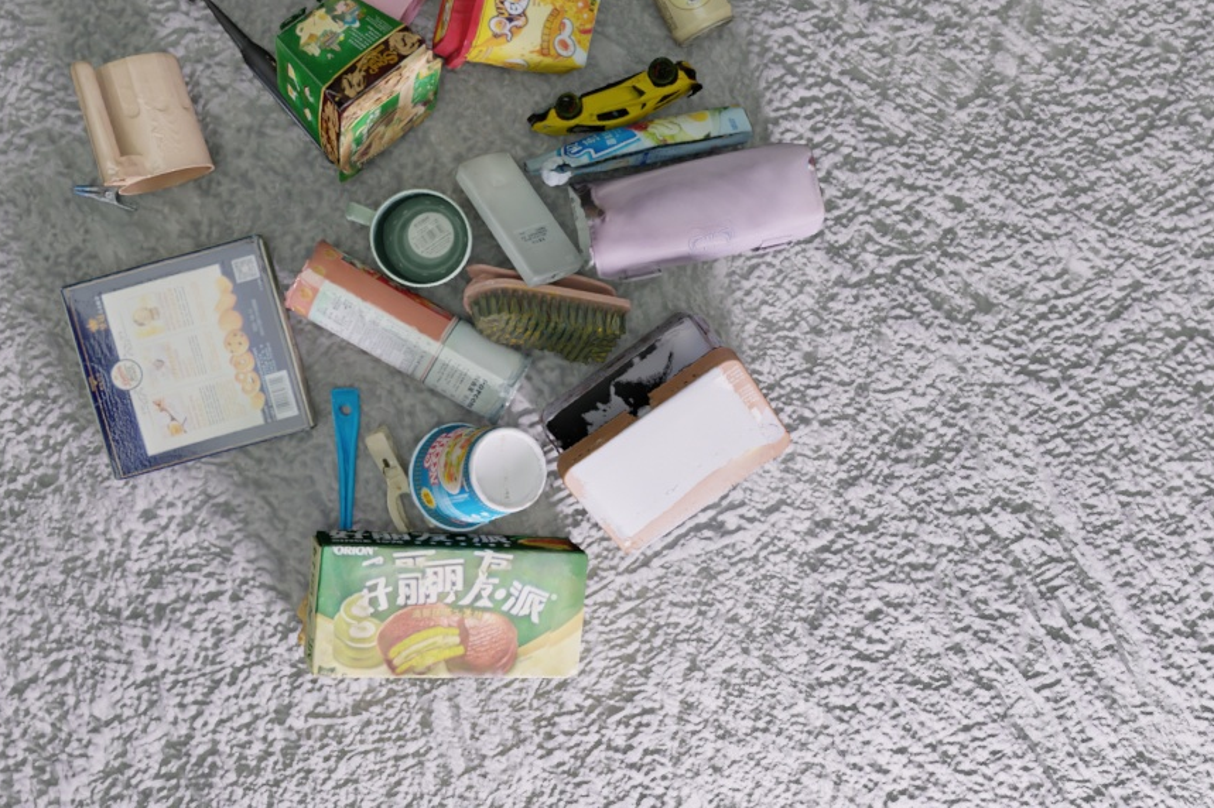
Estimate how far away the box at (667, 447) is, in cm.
111.0
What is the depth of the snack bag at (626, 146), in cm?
112.5
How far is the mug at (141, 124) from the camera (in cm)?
110.6
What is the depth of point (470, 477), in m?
1.067
